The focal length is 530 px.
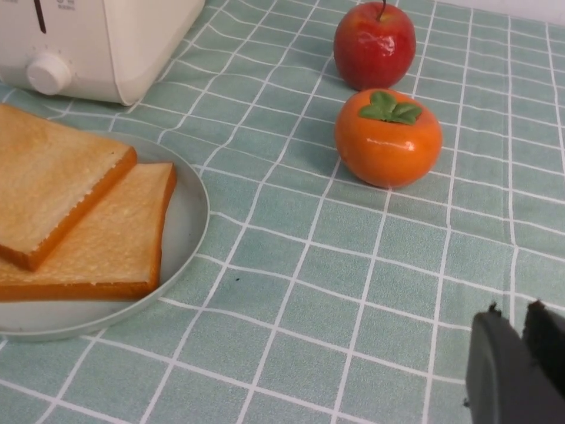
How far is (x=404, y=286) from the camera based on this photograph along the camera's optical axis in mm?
359

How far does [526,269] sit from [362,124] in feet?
0.519

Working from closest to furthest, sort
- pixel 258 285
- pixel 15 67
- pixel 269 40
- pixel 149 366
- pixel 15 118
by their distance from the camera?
1. pixel 149 366
2. pixel 258 285
3. pixel 15 118
4. pixel 15 67
5. pixel 269 40

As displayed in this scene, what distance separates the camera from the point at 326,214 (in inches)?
15.86

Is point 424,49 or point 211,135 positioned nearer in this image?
point 211,135

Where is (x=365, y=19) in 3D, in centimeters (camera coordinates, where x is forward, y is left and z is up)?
(49.5, -7.7, 17.8)

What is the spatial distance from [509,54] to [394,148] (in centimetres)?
31.4

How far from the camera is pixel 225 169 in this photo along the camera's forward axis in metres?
0.428

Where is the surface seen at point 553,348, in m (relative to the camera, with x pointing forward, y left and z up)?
(0.091, -0.047, -0.024)

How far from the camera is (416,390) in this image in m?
0.303

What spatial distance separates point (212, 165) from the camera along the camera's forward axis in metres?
0.430

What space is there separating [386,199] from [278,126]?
0.420ft

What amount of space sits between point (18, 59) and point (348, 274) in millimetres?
320

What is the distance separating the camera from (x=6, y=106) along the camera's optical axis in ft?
1.380

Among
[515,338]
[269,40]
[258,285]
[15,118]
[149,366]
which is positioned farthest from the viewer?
[269,40]

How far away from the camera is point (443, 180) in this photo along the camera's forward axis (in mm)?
443

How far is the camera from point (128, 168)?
39.4cm

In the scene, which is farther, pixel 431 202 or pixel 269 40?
pixel 269 40

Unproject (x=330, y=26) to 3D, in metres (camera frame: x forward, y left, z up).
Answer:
(0.636, -0.057, 0.219)

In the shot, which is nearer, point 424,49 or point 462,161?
point 462,161

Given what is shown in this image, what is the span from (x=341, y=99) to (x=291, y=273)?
9.10 inches

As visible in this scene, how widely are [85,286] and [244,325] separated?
98 millimetres

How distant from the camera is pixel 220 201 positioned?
407 mm
